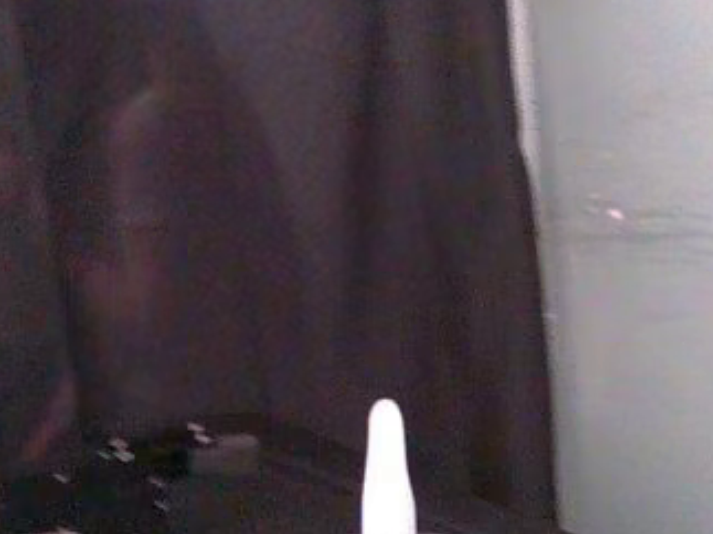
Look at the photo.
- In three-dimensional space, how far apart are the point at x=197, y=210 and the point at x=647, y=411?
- 49.9 centimeters
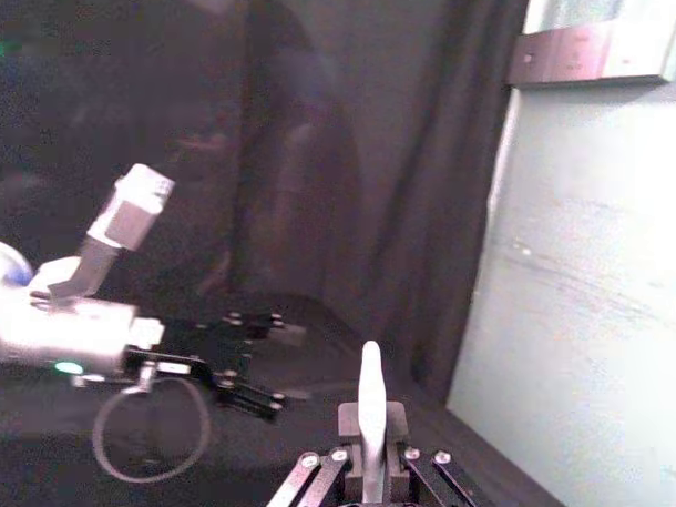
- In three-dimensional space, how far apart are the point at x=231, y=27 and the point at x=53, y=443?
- 62.5 centimeters
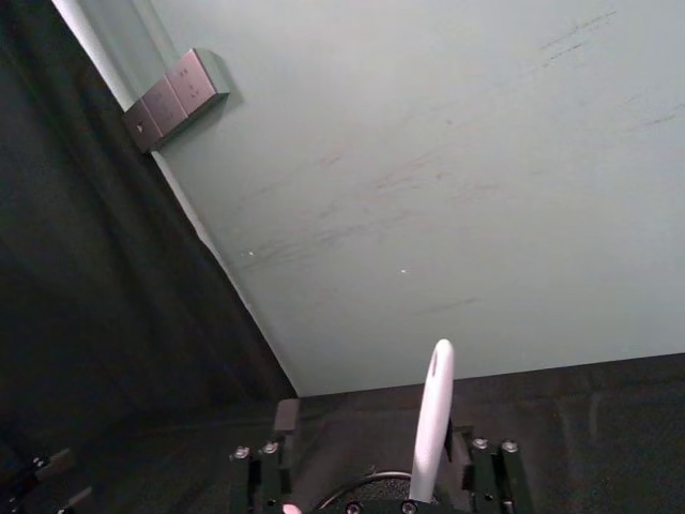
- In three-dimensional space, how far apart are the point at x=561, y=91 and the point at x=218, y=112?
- 60.3 centimeters
